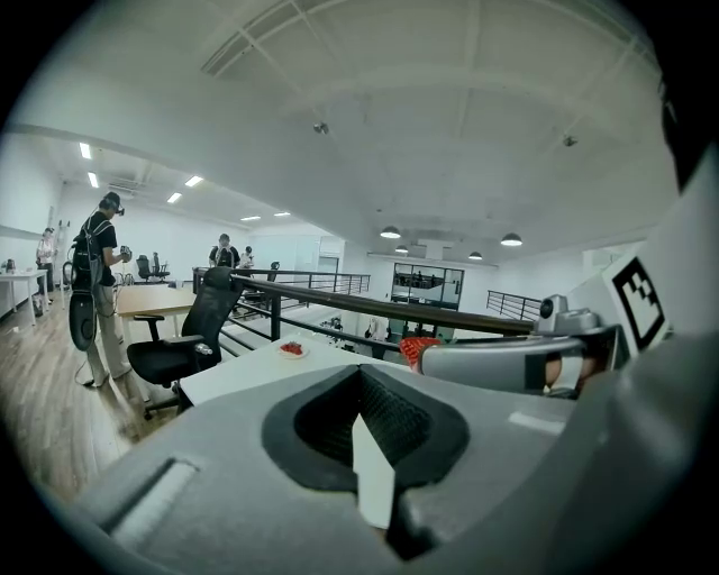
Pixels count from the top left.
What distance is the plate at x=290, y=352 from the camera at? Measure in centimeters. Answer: It's roughly 69.5 centimeters from the lens.
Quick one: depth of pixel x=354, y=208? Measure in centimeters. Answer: Approximately 472.0 centimeters.
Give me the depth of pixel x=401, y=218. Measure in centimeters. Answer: I'd estimate 525.5 centimeters.
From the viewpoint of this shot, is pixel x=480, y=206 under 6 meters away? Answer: Yep
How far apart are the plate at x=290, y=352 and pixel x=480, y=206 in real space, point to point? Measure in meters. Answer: The distance is about 5.279 meters.
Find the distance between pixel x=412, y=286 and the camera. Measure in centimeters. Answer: Its depth is about 742.3 centimeters.
